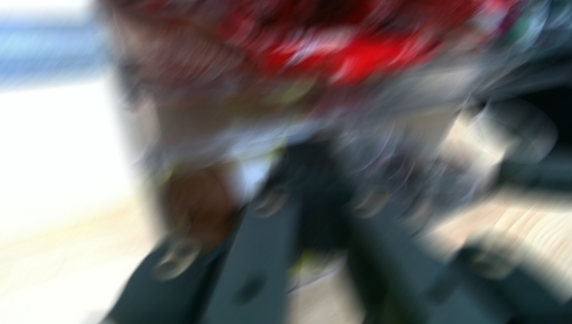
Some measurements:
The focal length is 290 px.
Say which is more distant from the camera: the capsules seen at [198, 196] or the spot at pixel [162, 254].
The capsules seen at [198, 196].
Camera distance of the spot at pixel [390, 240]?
Roughly 6.3 centimeters.
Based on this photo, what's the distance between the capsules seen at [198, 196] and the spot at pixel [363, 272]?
Roughly 13.4 centimeters.
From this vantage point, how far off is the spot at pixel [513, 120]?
Roughly 30.9 centimeters.
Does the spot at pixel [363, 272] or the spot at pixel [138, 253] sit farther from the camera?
The spot at pixel [138, 253].
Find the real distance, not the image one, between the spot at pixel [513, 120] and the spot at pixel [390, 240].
Roughly 33.6 centimeters.
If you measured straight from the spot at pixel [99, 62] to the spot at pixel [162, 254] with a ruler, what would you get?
Roughly 169.1 centimeters.
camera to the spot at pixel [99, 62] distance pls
Roughly 141.2 centimeters.
